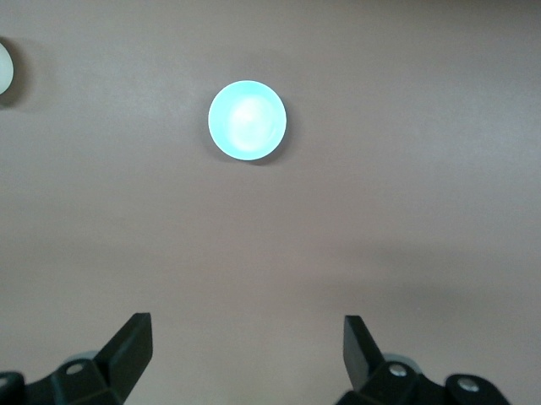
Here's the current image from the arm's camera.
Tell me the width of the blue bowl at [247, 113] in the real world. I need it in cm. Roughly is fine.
12
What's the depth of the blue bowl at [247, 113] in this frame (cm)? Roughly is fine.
53
